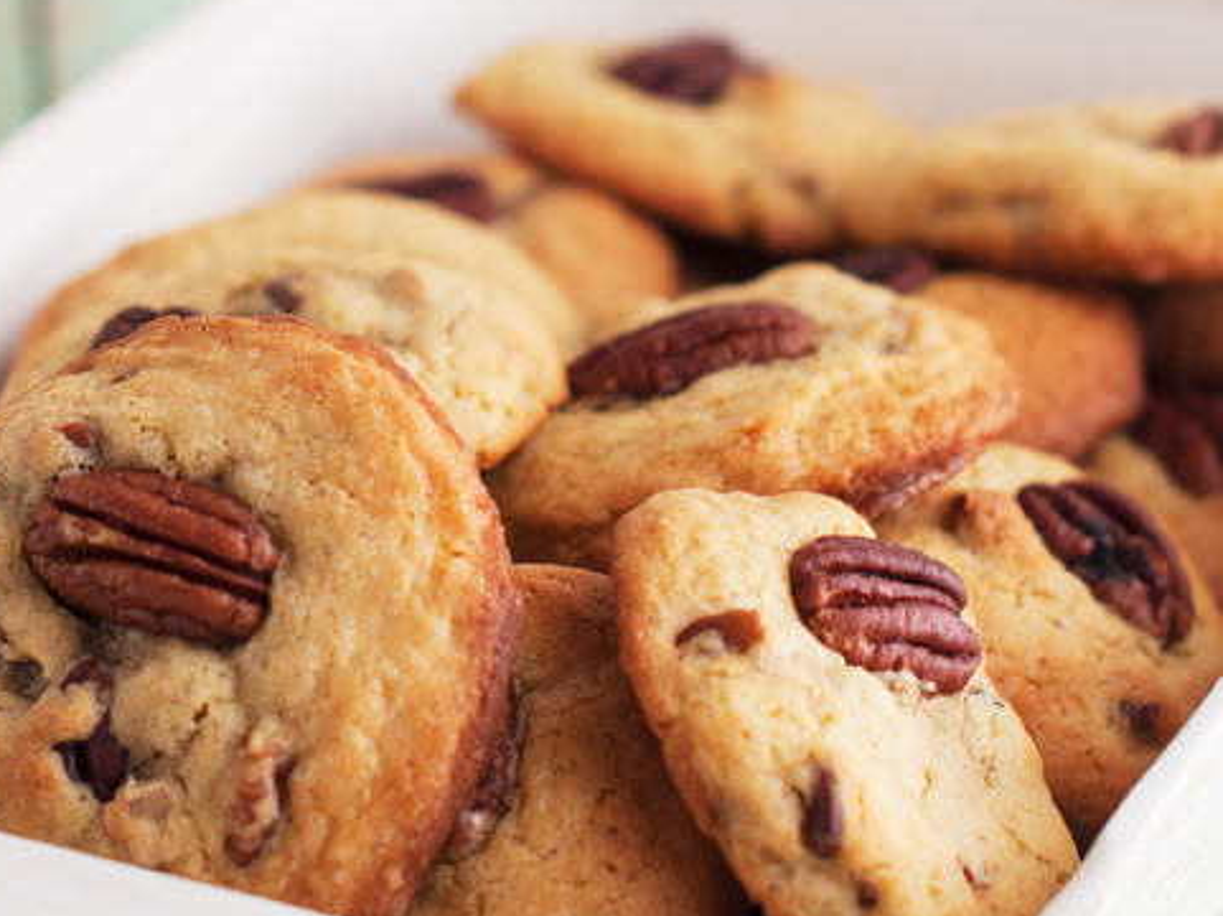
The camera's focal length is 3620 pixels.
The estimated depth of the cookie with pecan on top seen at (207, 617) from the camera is 40 centimeters.
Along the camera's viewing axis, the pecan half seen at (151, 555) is 41 centimeters out.
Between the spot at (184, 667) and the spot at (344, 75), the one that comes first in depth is the spot at (184, 667).
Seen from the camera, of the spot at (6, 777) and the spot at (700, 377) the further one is the spot at (700, 377).
